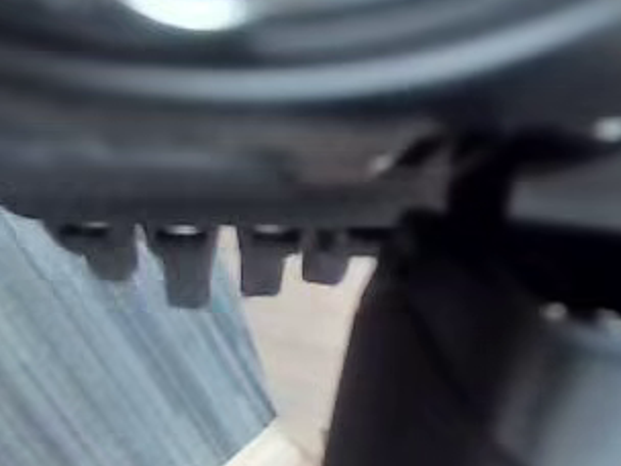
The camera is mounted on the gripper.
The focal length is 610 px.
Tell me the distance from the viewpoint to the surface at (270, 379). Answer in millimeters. Approx. 646 millimeters.
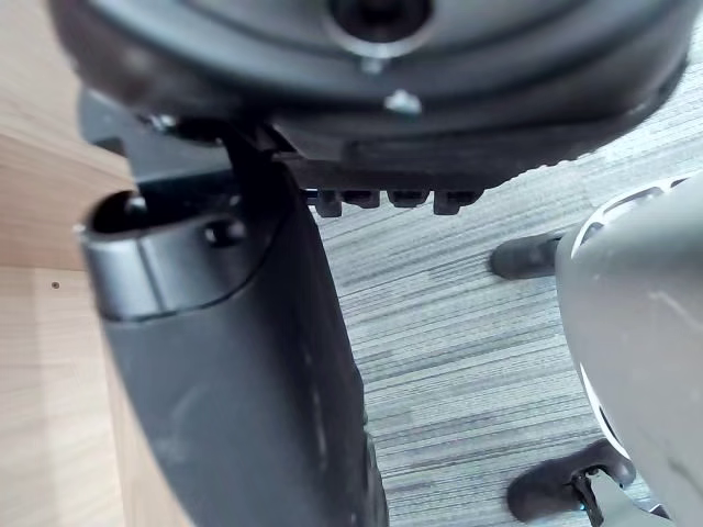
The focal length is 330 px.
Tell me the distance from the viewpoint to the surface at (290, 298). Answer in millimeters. Approx. 54 millimeters.
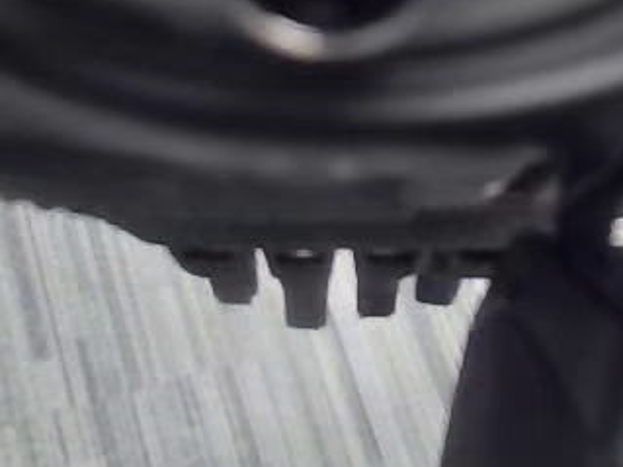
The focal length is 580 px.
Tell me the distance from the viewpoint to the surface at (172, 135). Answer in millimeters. Approx. 50 millimeters.
